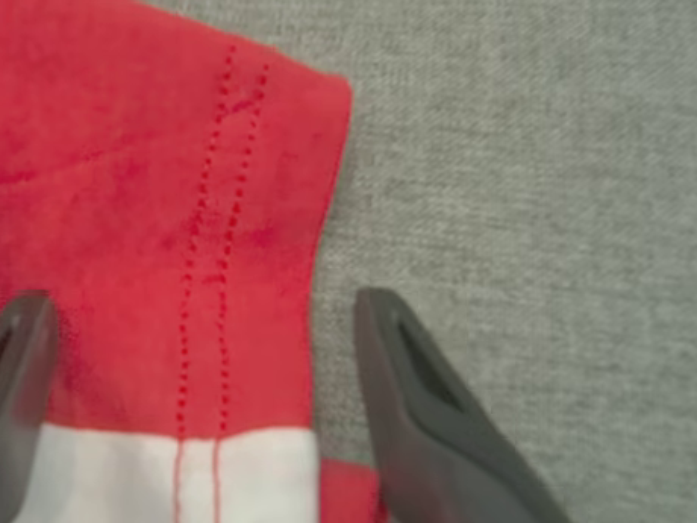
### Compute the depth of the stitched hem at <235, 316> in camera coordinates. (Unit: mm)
103mm

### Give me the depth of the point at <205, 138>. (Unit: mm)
107mm

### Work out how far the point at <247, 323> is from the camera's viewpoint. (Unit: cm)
10cm

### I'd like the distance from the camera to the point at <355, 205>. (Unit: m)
0.12m

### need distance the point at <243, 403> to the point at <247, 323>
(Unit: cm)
1cm

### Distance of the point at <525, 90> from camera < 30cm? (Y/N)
Y

